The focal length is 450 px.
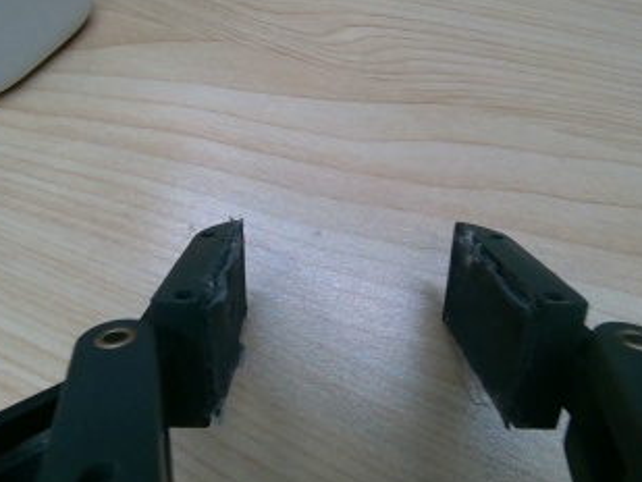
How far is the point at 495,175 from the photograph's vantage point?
5.13 inches

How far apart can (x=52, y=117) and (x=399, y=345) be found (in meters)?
0.12

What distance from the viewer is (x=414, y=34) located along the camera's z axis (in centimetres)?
16.2

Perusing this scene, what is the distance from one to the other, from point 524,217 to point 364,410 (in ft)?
0.22

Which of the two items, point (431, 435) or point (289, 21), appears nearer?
point (431, 435)

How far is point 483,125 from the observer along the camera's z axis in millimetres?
140

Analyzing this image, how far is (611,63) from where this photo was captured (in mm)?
156

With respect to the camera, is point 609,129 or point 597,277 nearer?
point 597,277

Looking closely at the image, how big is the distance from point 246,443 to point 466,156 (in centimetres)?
9.7

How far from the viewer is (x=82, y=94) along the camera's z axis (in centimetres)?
14.4

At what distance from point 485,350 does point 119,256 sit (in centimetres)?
9.0

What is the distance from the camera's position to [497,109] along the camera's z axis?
14.4cm

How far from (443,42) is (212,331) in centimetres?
13.7

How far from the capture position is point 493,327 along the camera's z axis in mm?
78

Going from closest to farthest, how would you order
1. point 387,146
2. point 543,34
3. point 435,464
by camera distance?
1. point 435,464
2. point 387,146
3. point 543,34

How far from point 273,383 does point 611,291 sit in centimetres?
8.6

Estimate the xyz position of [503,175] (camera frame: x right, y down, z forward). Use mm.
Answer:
(52, -19, 130)

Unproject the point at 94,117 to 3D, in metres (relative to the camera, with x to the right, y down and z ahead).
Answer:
(-0.071, -0.039, 0.139)

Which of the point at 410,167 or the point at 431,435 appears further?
the point at 410,167

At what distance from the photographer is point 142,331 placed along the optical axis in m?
0.07

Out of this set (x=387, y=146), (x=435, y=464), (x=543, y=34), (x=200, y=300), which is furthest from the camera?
(x=543, y=34)

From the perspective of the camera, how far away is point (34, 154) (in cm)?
13.2

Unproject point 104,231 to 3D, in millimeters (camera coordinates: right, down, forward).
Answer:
(-58, -2, 119)
